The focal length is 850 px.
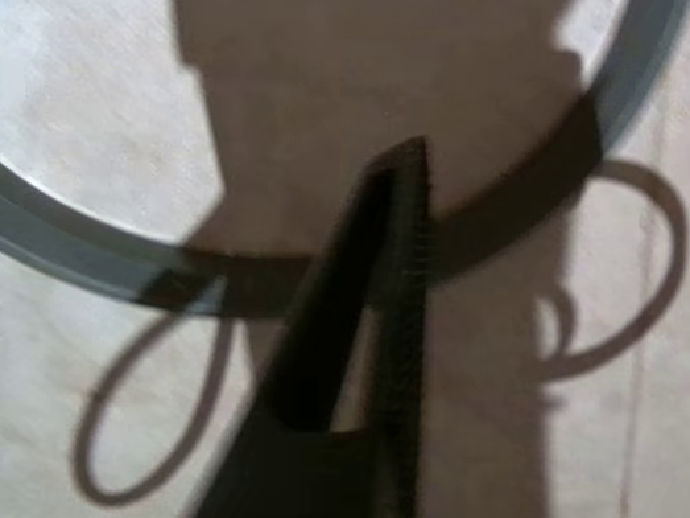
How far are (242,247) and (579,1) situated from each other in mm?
137

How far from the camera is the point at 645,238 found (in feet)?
0.972

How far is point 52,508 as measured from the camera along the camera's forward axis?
1.089 ft

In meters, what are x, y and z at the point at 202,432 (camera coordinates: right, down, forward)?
(-0.049, 0.061, 0.322)

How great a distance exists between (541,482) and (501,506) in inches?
0.74

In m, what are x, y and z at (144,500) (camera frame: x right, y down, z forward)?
(-0.070, 0.087, 0.333)

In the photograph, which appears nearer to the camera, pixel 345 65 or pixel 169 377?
pixel 345 65

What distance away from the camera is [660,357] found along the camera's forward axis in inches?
12.56

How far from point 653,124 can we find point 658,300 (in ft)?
0.232

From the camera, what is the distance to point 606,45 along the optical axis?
26.4 centimetres

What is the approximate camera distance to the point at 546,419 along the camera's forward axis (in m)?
0.328

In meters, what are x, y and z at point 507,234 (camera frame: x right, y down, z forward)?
(0.054, -0.008, 0.276)

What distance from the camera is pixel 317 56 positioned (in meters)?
0.264

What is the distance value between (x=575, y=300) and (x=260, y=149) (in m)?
0.125

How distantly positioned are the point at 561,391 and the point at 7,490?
201mm

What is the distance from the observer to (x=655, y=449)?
33.9 cm

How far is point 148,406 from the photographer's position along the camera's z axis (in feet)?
1.037

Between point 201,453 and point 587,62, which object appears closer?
point 587,62

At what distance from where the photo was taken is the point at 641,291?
306 millimetres

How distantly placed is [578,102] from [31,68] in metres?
0.167
